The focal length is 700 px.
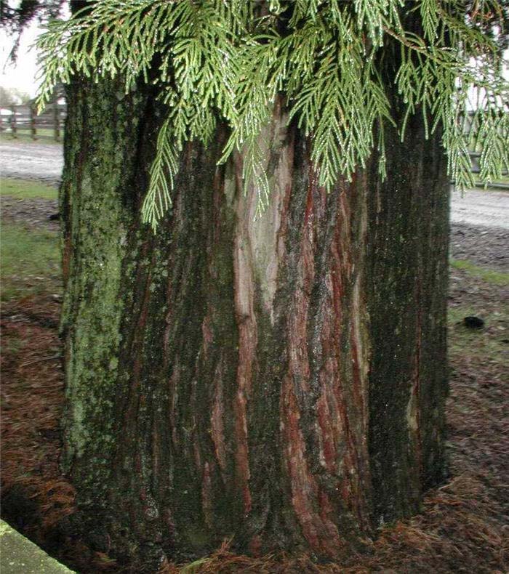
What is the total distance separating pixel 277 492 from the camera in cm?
300

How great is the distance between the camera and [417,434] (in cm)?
332

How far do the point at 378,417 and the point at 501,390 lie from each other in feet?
6.86

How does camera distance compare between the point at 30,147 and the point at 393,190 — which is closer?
the point at 393,190

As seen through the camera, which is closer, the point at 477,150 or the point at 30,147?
the point at 477,150

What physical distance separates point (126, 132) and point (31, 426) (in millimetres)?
1977

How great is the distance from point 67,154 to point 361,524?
207 cm

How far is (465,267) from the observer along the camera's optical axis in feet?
26.8

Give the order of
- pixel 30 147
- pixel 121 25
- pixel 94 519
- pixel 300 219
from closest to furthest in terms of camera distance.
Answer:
pixel 121 25
pixel 300 219
pixel 94 519
pixel 30 147

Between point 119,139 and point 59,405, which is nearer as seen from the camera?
point 119,139

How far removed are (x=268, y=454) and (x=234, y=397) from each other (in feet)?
0.96

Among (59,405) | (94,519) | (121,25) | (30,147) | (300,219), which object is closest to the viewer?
(121,25)

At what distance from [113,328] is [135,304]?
15 centimetres

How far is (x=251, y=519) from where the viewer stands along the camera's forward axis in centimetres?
304

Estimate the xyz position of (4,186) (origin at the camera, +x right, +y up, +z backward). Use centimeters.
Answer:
(-450, 181, -1259)

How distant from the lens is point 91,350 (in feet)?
9.90

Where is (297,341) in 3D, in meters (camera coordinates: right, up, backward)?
(0.17, -0.22, -2.80)

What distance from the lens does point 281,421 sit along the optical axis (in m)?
2.89

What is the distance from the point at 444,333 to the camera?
3449 mm

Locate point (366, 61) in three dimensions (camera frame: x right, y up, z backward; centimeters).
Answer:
(39, 79, -243)

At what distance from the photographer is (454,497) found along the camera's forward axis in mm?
3496

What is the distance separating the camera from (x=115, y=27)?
2186mm

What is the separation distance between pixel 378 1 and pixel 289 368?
4.62 feet
